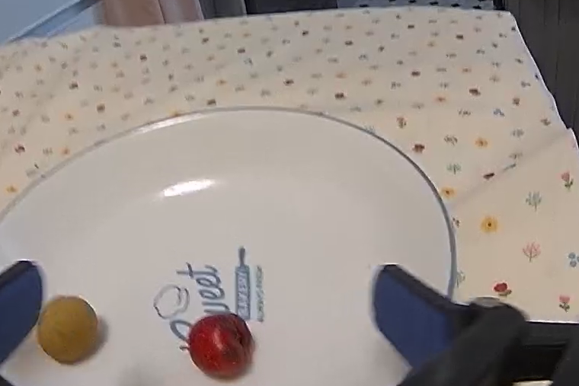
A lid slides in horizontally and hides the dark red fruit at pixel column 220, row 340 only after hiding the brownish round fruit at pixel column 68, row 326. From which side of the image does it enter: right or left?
left

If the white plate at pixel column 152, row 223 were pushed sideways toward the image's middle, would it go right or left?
right

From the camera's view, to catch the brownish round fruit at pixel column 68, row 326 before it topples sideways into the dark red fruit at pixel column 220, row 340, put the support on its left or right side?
right

